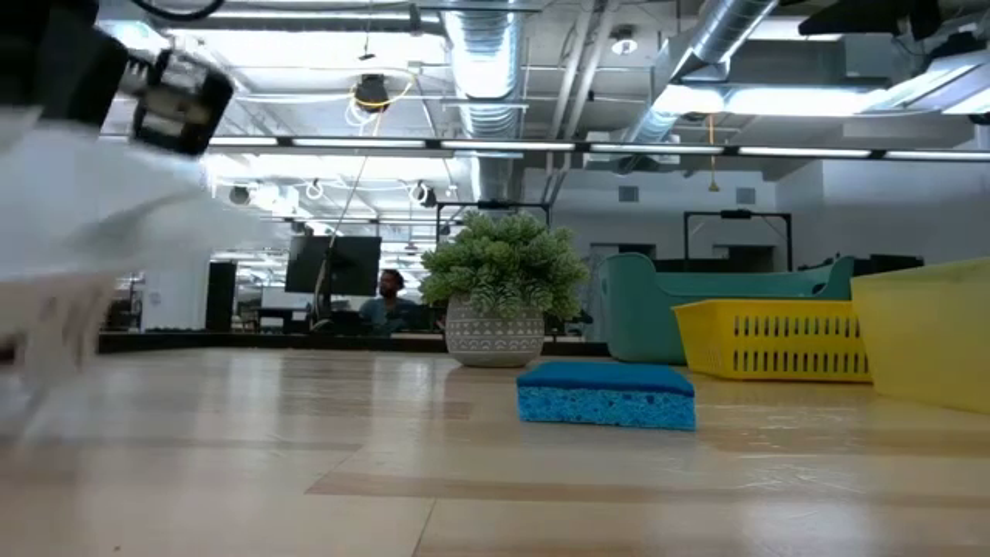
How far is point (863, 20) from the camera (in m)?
0.452
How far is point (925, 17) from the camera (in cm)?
43.9
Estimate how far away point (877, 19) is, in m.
0.446
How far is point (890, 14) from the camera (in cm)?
44.1
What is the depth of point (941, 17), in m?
0.443
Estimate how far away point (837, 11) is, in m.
0.466
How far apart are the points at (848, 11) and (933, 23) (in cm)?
6.8
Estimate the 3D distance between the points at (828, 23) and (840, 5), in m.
0.018
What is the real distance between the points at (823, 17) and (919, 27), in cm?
7.6
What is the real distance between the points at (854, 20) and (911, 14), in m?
0.067
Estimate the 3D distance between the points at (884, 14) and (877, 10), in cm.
0.7
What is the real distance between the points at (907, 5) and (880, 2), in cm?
2.7
